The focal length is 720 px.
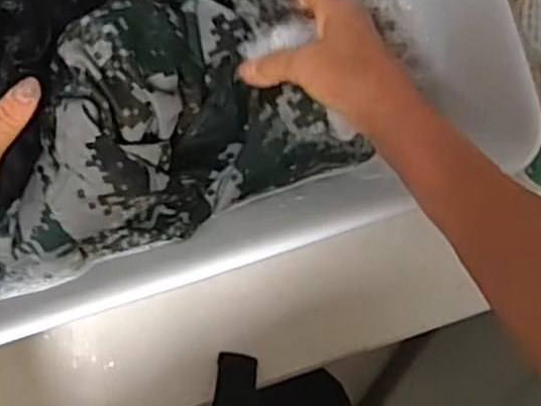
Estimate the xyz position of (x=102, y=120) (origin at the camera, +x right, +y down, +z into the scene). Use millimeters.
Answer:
(-108, -53, 453)

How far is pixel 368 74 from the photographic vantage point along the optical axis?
17.43 inches

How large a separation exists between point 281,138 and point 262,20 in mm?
83

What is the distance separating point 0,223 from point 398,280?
12.79 inches

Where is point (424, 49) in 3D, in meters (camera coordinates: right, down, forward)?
(0.121, -0.121, 0.572)

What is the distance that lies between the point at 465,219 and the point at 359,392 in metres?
0.93

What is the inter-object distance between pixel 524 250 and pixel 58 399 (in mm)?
390

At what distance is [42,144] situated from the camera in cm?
48.0

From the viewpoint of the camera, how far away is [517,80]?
0.51 metres

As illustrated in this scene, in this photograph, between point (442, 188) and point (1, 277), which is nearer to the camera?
point (442, 188)

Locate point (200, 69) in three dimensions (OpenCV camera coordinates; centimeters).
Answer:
(-4.9, -9.3, 49.3)

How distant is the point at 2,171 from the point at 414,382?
3.141 ft

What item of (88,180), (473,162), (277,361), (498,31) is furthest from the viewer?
(277,361)

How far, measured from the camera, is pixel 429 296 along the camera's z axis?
2.008ft

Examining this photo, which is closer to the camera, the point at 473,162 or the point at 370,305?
the point at 473,162

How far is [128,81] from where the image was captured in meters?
0.45

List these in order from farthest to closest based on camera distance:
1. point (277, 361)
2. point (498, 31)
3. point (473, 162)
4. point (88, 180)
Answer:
point (277, 361) → point (498, 31) → point (88, 180) → point (473, 162)

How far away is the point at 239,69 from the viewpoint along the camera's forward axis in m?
0.52

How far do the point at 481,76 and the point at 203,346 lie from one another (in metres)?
0.31

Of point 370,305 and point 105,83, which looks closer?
point 105,83

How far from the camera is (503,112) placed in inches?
20.68

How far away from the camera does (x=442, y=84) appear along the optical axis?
569mm

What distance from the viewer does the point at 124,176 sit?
1.522 feet
